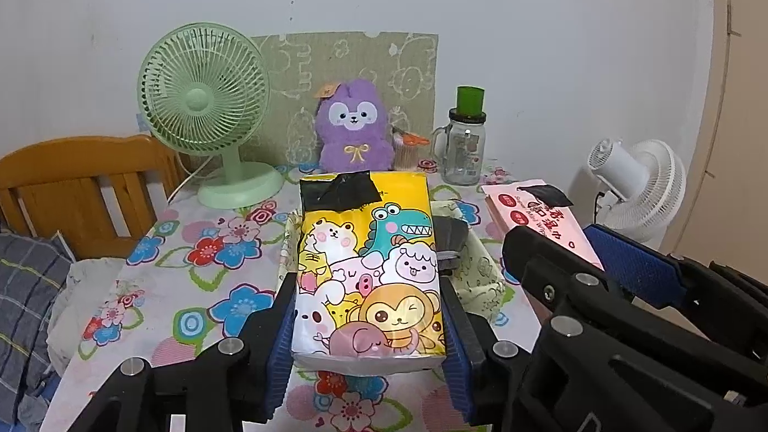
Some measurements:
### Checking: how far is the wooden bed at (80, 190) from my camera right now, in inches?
That's 27.0 in.

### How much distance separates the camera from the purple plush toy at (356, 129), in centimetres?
Close to 62.4 cm.

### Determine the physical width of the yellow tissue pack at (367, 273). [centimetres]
Around 4.6 cm across.

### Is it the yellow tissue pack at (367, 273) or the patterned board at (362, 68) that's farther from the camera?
The more distant is the patterned board.

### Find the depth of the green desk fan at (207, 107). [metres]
Maybe 0.455 m.

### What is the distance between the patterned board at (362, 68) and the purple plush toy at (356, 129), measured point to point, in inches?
Straight line: 6.1 in.

